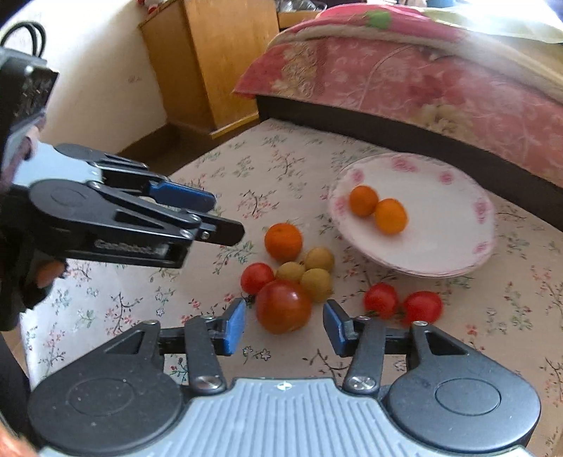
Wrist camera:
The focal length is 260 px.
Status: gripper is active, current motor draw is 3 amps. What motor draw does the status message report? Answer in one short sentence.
The reported motor draw is 3 amps.
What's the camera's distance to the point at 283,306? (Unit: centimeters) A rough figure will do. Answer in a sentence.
In camera coordinates, the point at 283,306 has a depth of 13 cm.
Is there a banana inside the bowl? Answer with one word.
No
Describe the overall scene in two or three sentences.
A table with a floral-patterned covering holds a group of round red, orange and yellowish-brown items that look like fruit or vegetables, next to a white bowl with two more orange ones inside. A black gripper reaches in from the bottom, and another black mechanical device with blue parts extends from the left. A piece of wooden furniture and a pinkish patterned fabric are visible in the background.
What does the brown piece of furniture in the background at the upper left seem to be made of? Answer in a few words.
It seems to be wood.
